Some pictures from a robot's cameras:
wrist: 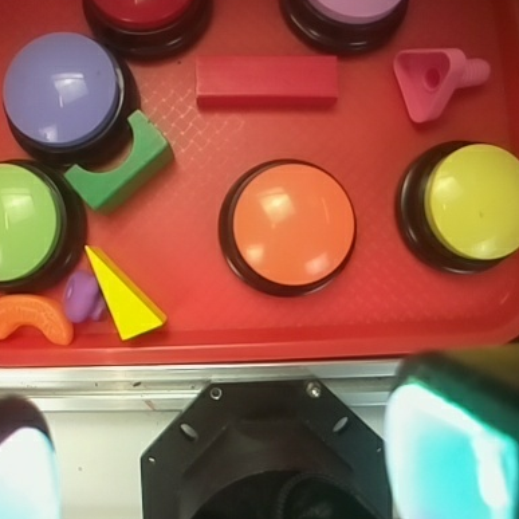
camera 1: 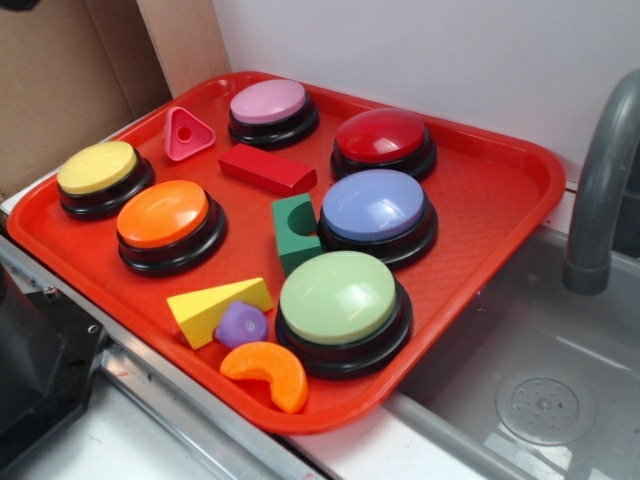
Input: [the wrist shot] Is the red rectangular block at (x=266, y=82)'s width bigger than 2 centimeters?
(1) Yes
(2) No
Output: 1
